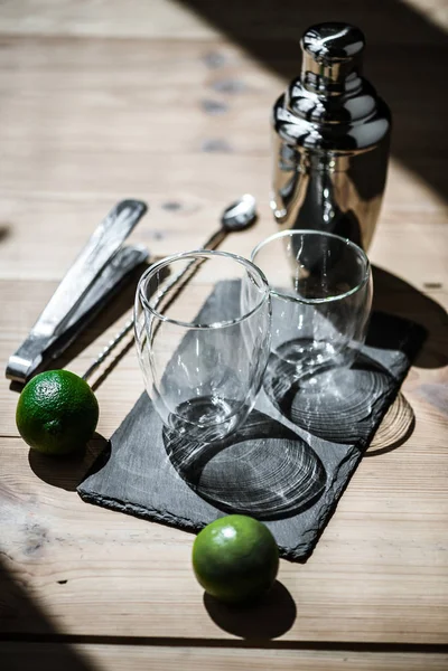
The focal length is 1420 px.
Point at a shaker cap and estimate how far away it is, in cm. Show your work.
Pixel: (330, 54)
Edges: (306, 86), (352, 26)
Size in the image = sqrt((352 - 306)^2 + (86 - 26)^2) = 76 px
True size ≈ 5.3 cm
Depth = focal length * true size / size in the image = 1420 * 5.3 / 76 = 99.0 cm
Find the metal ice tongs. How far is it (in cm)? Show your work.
Pixel: (82, 291)
Edges: (17, 380), (145, 204)
Size in the image = sqrt((145 - 17)^2 + (380 - 204)^2) = 218 px
True size ≈ 15.7 cm
Depth = focal length * true size / size in the image = 1420 * 15.7 / 218 = 102.3 cm
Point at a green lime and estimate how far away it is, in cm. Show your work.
Pixel: (56, 413)
Edges: (45, 453), (68, 371)
Size in the image = sqrt((68 - 45)^2 + (453 - 371)^2) = 85 px
True size ≈ 5.4 cm
Depth = focal length * true size / size in the image = 1420 * 5.4 / 85 = 90.2 cm
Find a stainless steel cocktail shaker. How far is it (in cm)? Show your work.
Pixel: (329, 139)
Edges: (329, 230), (332, 22)
Size in the image = sqrt((332 - 329)^2 + (230 - 22)^2) = 208 px
True size ≈ 14.8 cm
Depth = focal length * true size / size in the image = 1420 * 14.8 / 208 = 101.0 cm
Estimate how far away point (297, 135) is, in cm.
100.5
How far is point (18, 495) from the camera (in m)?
0.894
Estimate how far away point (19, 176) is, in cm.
118.0
